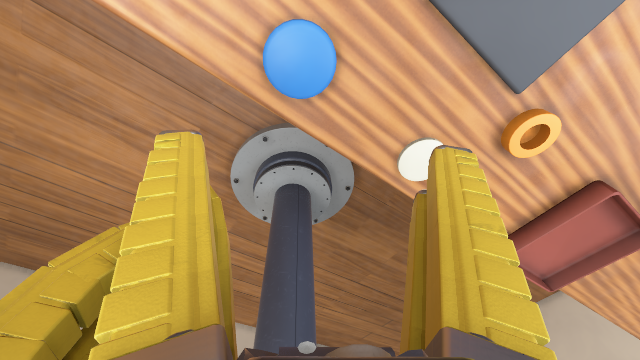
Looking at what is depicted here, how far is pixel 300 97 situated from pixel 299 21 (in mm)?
60

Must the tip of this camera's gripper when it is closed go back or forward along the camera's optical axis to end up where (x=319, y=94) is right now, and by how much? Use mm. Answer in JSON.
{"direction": "forward", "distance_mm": 104}

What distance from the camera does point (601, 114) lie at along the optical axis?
0.279 metres

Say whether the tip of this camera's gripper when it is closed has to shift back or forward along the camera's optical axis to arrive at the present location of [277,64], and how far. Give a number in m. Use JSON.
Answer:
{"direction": "forward", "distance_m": 0.076}

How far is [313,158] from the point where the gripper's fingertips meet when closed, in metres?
0.914

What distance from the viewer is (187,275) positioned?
0.065 meters

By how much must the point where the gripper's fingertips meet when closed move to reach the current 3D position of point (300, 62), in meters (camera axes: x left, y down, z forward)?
(0.016, -0.096, 0.076)

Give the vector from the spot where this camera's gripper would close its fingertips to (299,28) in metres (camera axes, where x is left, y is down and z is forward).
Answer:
(0.015, -0.116, 0.061)

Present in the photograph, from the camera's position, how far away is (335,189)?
46.47 inches

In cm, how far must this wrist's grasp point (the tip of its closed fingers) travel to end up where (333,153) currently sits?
93.0

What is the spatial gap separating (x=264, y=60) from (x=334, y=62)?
6.0 centimetres

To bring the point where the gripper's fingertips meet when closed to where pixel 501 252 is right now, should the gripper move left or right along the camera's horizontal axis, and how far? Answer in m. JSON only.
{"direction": "right", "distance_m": 0.056}

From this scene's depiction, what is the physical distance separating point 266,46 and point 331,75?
2.34 inches

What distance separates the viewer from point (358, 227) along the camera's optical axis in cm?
140.0

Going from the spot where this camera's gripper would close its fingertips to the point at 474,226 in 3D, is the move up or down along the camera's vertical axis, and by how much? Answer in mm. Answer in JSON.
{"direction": "down", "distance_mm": 20}

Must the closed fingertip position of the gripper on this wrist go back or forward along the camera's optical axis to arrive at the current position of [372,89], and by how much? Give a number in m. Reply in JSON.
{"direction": "forward", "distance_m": 0.104}

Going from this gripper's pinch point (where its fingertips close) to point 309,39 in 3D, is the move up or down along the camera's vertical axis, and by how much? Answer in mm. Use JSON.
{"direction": "up", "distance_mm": 110}

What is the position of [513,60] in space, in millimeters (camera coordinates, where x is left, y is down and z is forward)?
(-174, -107, 234)

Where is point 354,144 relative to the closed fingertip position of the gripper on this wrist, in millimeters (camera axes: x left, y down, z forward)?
(-39, -34, 138)

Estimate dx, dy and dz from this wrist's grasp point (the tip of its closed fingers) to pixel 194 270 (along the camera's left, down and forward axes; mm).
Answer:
(31, 28, -80)
